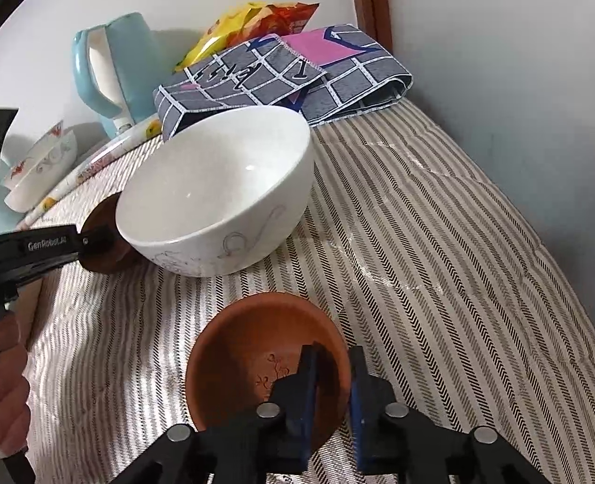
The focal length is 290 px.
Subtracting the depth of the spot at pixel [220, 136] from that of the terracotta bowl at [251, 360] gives -3 in.
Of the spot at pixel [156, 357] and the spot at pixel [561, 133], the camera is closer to the spot at pixel [156, 357].
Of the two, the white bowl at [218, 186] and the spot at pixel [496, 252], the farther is the white bowl at [218, 186].
